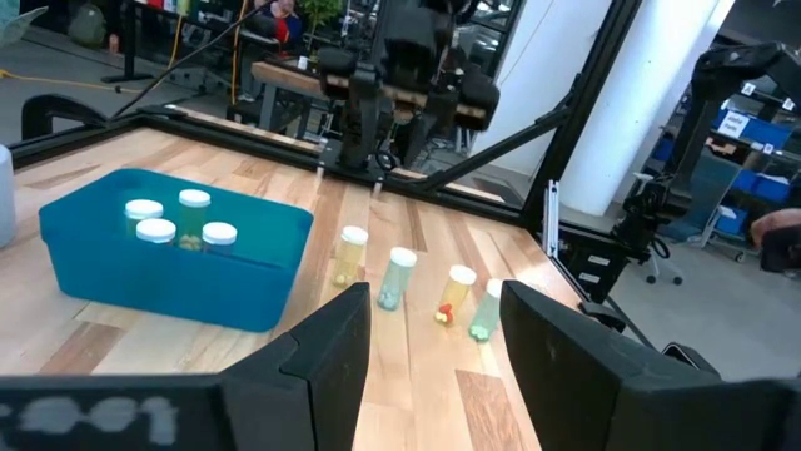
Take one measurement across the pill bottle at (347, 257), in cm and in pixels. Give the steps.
Physical size ~ 6.7 cm
Endpoints: (340, 285), (357, 227)
Apparent size = sqrt((357 - 340)**2 + (285 - 227)**2) = 60 px
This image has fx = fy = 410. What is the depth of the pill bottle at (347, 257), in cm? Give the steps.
Depth = focal length * physical size / apparent size = 410 * 6.7 / 60 = 45.8 cm
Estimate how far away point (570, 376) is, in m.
0.07
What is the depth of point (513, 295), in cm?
9.7
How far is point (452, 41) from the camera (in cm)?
38.4
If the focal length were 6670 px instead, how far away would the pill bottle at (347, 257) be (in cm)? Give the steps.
Depth = focal length * physical size / apparent size = 6670 * 6.7 / 60 = 744.8 cm
